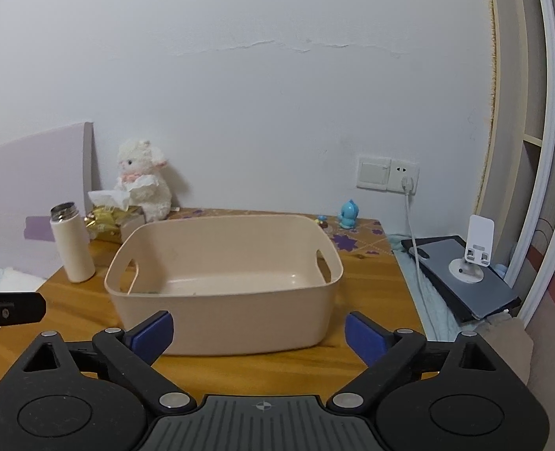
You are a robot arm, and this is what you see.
Measure the spot at pixel (209, 266) to the spot at pixel (266, 88), straight line.
Options: 94.9 cm | 46.0 cm
46.0 cm
Depth to the spot at pixel (237, 48), please.
Options: 121.0 cm | 64.0 cm
64.0 cm
The spot at pixel (209, 266) and the spot at pixel (97, 115): how much farther off is the second one?
Options: 4.9 cm | 10.6 cm | 23.0 cm
23.0 cm
How far back from the lens is the spot at pixel (466, 159)?
Options: 19.7 cm | 36.9 cm | 129.5 cm | 69.1 cm
69.1 cm
how far away is the spot at pixel (266, 88) from the camera in this shot
Options: 68.0 cm | 133.0 cm | 259.9 cm
68.0 cm
How far does the camera sit from the spot at pixel (46, 87)?
Options: 68.7 cm | 143.1 cm | 206.6 cm | 99.2 cm
68.7 cm
